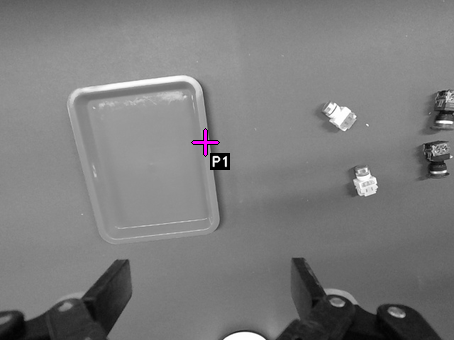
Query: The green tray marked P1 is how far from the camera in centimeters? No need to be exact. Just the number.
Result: 55
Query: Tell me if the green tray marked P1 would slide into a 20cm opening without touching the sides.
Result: No
